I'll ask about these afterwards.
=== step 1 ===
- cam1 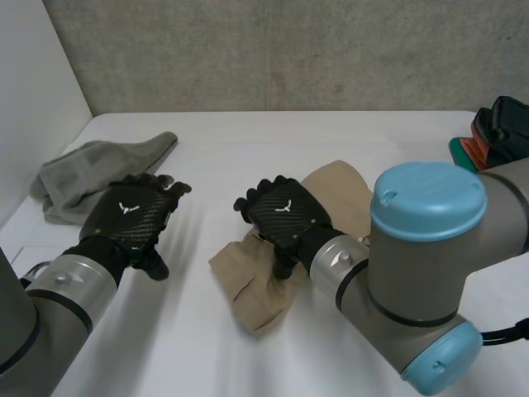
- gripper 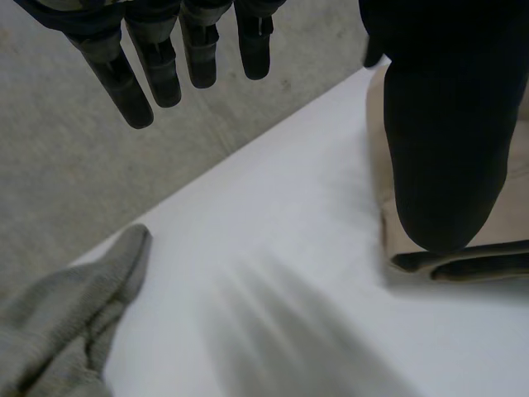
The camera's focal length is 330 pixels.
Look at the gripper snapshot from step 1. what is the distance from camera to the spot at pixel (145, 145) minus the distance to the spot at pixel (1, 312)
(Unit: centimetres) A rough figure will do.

around 34 cm

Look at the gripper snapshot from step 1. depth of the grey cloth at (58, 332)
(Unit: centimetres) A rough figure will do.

around 31 cm

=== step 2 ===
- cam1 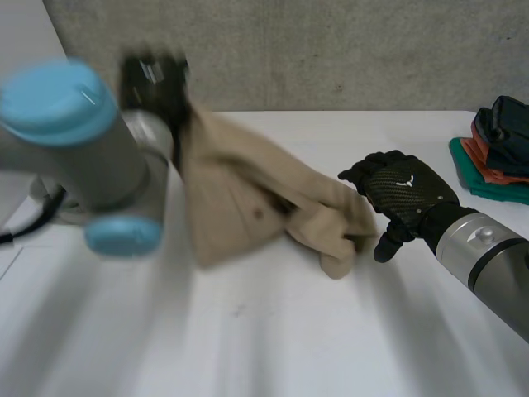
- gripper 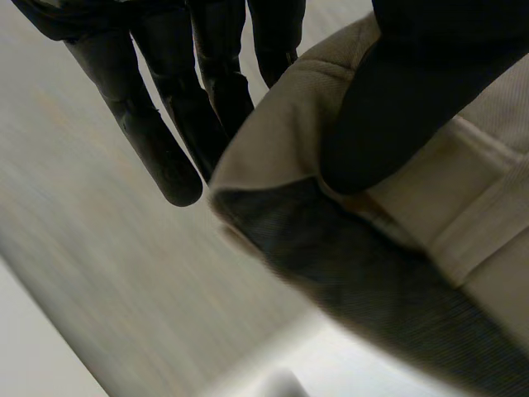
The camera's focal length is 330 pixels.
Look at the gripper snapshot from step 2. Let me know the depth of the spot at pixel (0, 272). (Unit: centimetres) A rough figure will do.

around 58 cm

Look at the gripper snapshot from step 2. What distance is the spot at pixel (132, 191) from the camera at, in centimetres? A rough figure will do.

around 59 cm

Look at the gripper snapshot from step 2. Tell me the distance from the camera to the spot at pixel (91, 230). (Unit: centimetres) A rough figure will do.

around 59 cm

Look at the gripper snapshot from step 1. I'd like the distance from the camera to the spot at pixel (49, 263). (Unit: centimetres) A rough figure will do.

around 67 cm

